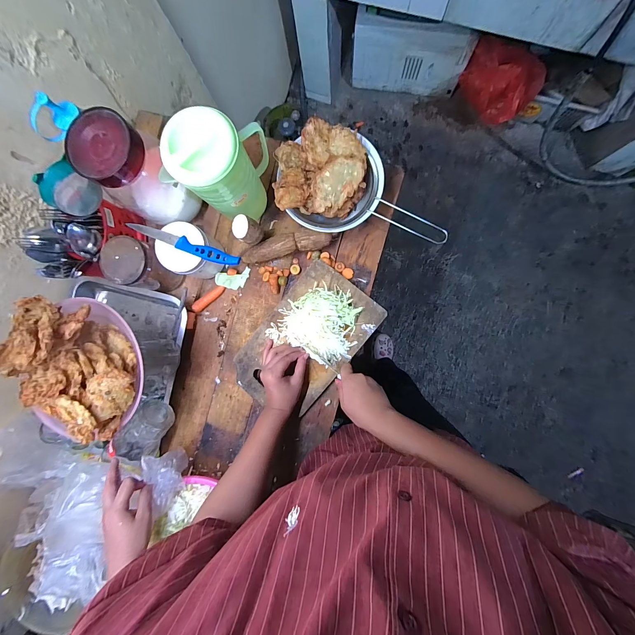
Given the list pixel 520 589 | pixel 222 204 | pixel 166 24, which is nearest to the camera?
pixel 520 589

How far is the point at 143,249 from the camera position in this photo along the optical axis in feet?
1.603

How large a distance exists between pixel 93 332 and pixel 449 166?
4.722ft

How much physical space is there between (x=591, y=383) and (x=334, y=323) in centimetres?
136.7

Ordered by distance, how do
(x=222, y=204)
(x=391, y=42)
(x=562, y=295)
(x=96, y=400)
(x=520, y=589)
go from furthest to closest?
(x=562, y=295) > (x=391, y=42) > (x=222, y=204) > (x=96, y=400) > (x=520, y=589)

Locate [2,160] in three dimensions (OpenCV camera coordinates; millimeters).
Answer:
(-472, -234, 428)

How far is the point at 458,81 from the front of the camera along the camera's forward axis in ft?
4.000

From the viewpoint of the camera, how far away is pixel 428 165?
4.235 ft

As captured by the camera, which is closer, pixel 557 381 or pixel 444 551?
pixel 444 551

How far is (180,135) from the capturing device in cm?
39.5

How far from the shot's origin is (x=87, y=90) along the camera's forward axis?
50.8 cm

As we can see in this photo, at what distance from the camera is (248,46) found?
98.6 centimetres

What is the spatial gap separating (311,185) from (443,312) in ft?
3.245

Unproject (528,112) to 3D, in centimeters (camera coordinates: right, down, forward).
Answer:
(90.6, -87.8, 122.6)

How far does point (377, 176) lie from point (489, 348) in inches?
42.99

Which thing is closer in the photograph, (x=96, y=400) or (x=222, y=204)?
(x=96, y=400)

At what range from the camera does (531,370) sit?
1278 mm

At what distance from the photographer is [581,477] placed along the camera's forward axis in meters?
1.256

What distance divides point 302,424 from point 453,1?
3.992 ft

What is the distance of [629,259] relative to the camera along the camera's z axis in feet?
4.108

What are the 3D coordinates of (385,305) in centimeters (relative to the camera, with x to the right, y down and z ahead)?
(31.2, -5.4, 131.0)

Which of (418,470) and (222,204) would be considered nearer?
(418,470)

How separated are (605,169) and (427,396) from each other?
4.019ft
